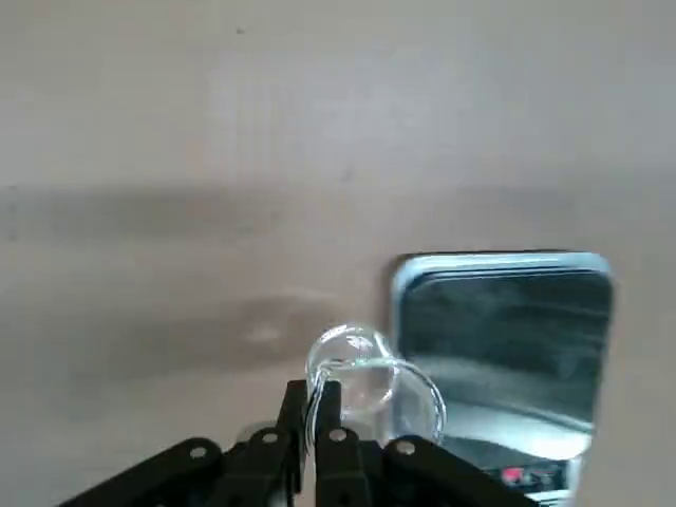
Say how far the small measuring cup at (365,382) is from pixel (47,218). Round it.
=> 20 centimetres
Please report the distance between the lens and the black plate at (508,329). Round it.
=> 26 centimetres
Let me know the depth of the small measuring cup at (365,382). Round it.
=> 20 centimetres
